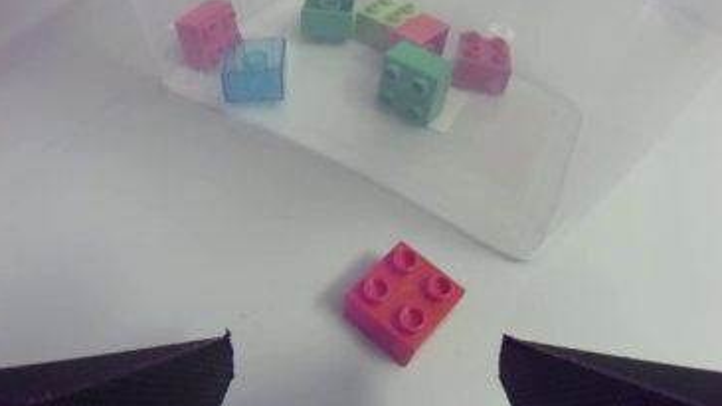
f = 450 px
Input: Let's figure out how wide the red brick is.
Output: approx. 3.1cm
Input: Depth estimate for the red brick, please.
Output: approx. 15.7cm
